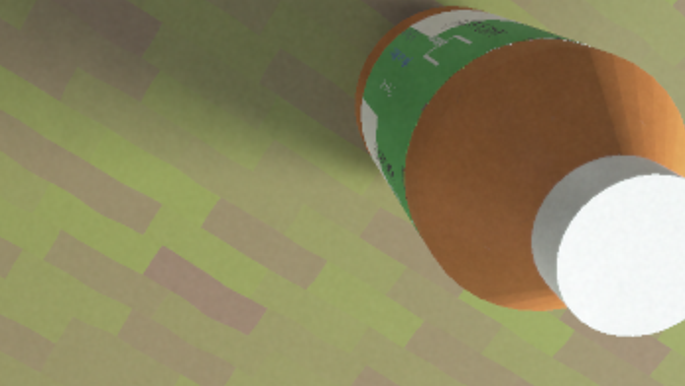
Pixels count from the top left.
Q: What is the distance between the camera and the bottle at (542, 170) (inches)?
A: around 6.6 inches
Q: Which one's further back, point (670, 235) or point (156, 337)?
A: point (156, 337)
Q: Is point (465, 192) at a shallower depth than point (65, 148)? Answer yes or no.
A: yes
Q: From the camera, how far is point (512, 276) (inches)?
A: around 7.1 inches
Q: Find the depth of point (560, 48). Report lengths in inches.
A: around 7.3 inches
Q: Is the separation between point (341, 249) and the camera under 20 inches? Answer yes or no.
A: yes
